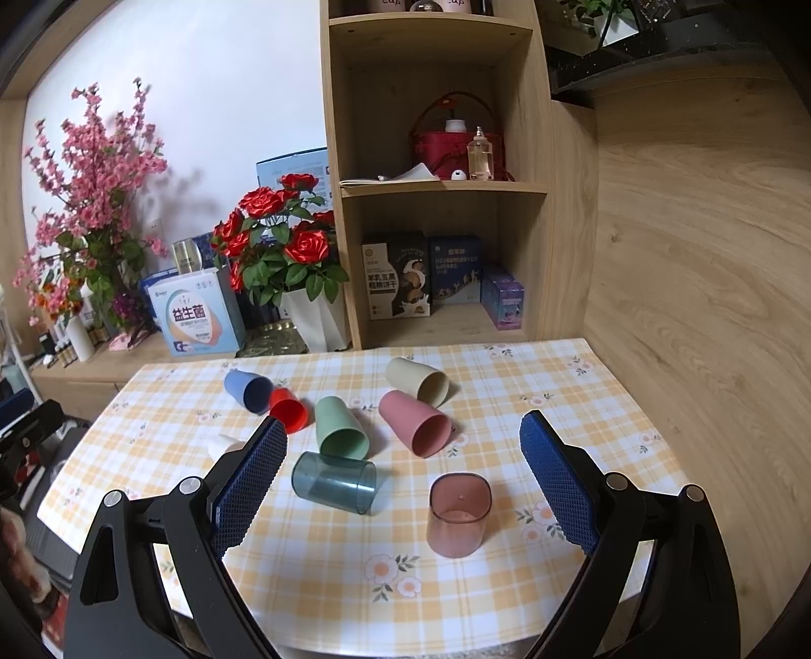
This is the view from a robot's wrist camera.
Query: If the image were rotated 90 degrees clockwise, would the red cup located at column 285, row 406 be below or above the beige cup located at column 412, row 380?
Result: above
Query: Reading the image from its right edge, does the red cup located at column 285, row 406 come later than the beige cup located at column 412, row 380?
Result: yes
